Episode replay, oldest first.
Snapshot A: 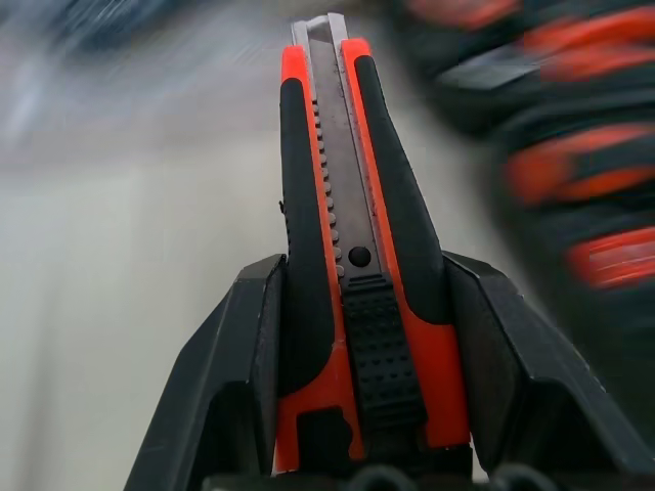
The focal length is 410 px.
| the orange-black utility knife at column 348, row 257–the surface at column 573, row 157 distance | 121 millimeters |
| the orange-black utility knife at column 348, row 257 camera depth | 94 millimeters |
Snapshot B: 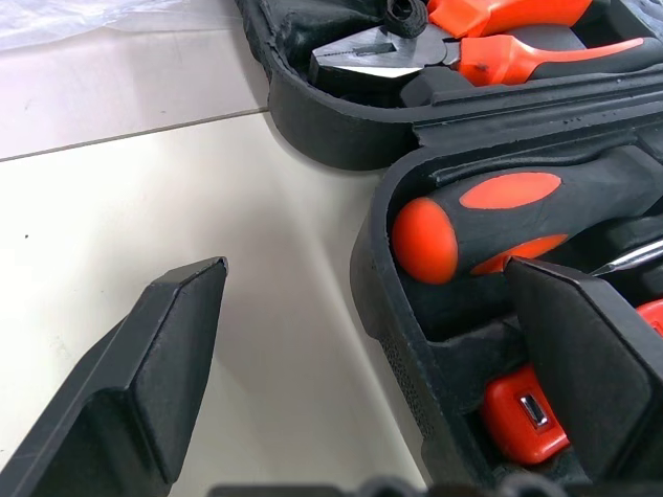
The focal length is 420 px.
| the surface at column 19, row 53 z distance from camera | 139 millimeters |
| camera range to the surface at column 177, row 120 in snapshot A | 229 millimeters |
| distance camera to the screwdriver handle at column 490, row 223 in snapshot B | 107 millimeters |
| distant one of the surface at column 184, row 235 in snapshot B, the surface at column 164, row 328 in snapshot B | the surface at column 184, row 235 in snapshot B |
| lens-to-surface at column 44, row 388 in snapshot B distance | 95 millimeters |
